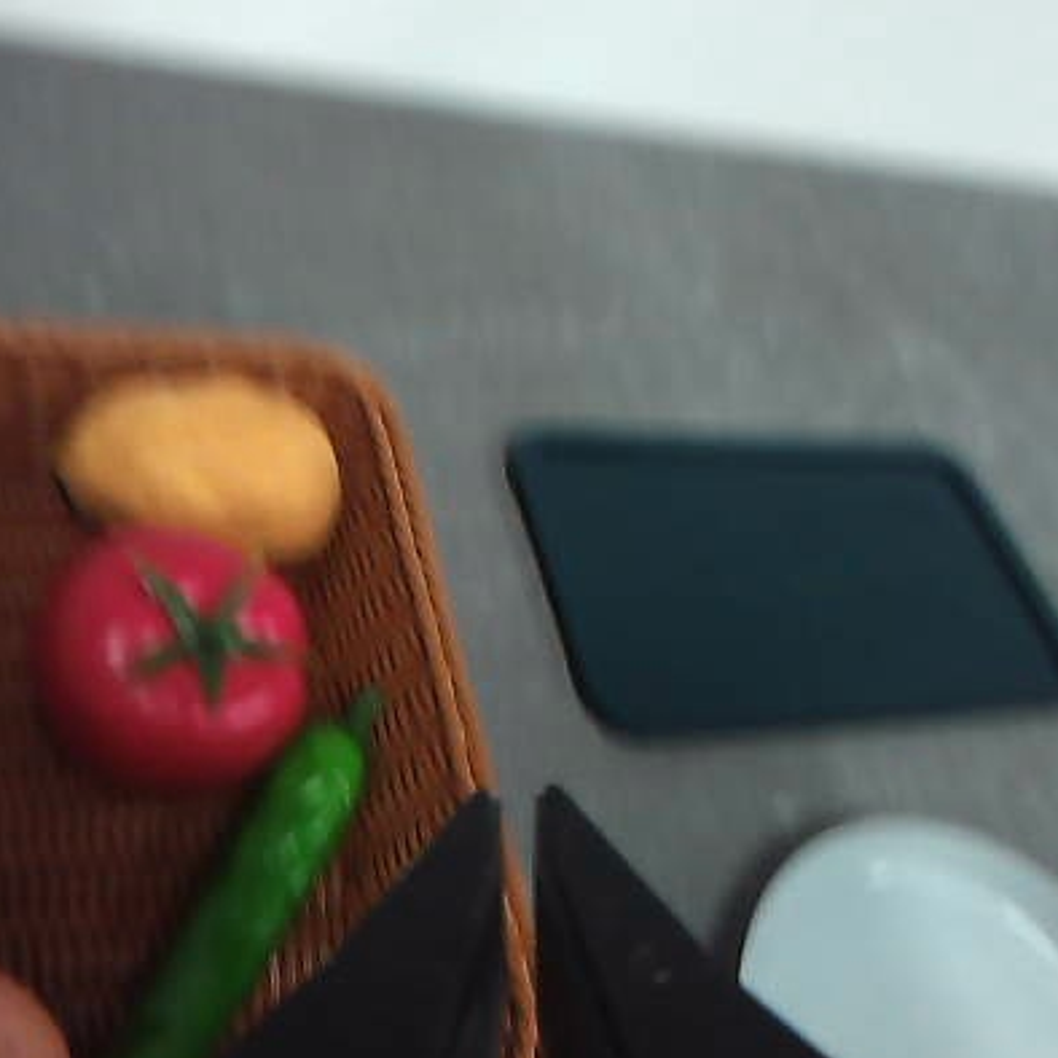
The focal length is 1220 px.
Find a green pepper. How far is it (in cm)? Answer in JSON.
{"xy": [304, 806], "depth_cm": 37.0}
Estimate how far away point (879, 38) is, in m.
0.801
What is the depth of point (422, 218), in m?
0.650
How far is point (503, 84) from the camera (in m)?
0.747
